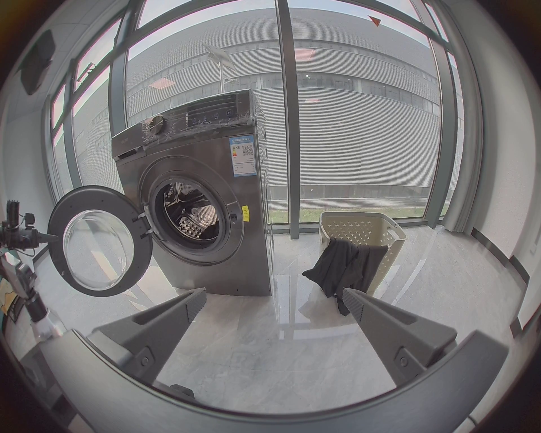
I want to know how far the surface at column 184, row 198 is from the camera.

About 26.9 inches.

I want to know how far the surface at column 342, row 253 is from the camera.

About 19.9 inches.

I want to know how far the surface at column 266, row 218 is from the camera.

About 20.2 inches.

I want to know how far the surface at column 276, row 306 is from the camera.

About 25.4 inches.

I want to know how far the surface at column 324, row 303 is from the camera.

About 24.7 inches.

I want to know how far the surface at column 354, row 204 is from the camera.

About 44.0 inches.

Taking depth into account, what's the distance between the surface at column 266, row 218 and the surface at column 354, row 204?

About 37.1 inches.

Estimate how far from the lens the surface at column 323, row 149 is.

About 37.0 inches.

